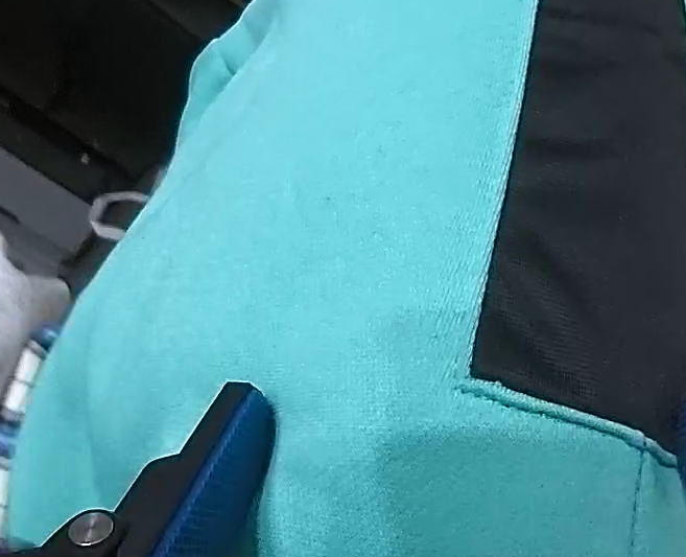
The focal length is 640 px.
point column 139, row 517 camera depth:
8.5 centimeters.
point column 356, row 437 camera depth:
11.1 centimeters.
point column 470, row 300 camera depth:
11.8 centimeters.
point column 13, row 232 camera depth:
285.7 centimeters.
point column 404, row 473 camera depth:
10.6 centimeters.
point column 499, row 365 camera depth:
11.1 centimeters.
